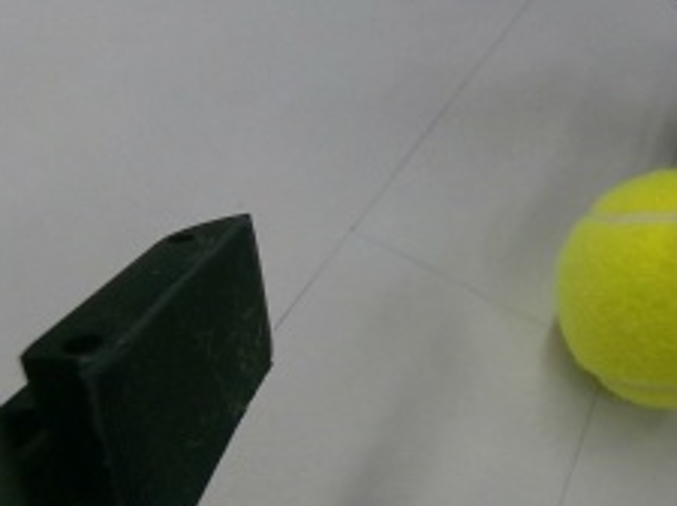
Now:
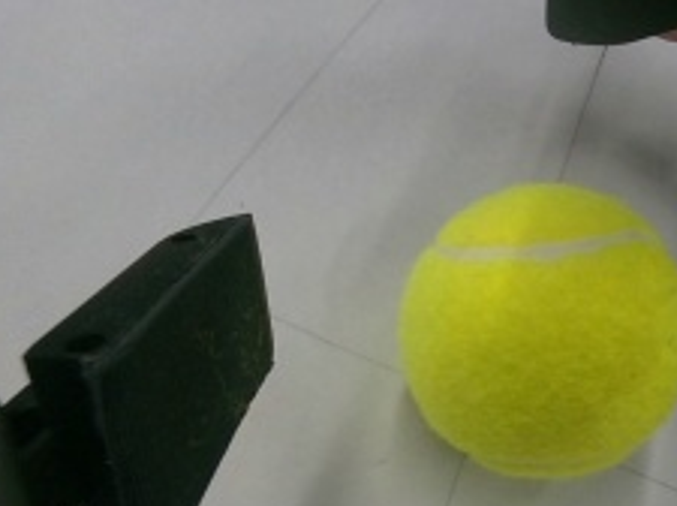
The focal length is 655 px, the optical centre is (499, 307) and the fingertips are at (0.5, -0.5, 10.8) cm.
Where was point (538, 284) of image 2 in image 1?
out of view
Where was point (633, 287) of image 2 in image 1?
out of view
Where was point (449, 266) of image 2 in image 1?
[607, 228]
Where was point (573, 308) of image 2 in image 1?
out of view
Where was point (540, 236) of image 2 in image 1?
out of view
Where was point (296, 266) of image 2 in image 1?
[457, 237]
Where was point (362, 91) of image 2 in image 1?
[502, 101]
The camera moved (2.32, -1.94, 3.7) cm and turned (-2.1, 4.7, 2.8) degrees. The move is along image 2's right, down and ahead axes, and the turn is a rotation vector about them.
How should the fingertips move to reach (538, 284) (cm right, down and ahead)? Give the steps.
Same point in image 1: out of view, so can't triangulate
Depth ~ 12.2 cm
Right of the camera = (x - centre x) * depth / focal length = (538 - 499) * 12.2 / 655 = 0.7 cm
Down from the camera = (y - centre y) * depth / focal length = (284 - 307) * 12.2 / 655 = -0.4 cm
Offset = (right, down, depth) - fingertips = (0.7, -0.4, 12.2) - (0.5, -0.5, 10.8) = (0.2, 0.1, 1.4) cm
Between the fingers? maybe
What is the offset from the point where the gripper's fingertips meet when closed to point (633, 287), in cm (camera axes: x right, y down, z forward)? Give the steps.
Same point in image 1: out of view, so can't triangulate
Depth ~ 12.6 cm
Right of the camera = (x - centre x) * depth / focal length = (633 - 499) * 12.6 / 655 = 2.6 cm
Down from the camera = (y - centre y) * depth / focal length = (287 - 307) * 12.6 / 655 = -0.4 cm
Offset = (right, down, depth) - fingertips = (2.6, -0.4, 12.6) - (0.5, -0.5, 10.8) = (2.1, 0.1, 1.8) cm
Between the fingers? no
